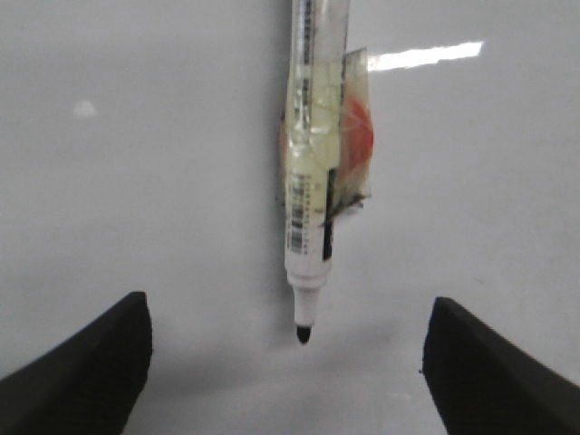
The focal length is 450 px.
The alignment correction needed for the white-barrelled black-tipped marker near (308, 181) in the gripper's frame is 0.6 centimeters right and 3.1 centimeters up.
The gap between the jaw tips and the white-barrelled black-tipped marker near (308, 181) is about 4.1 centimeters.
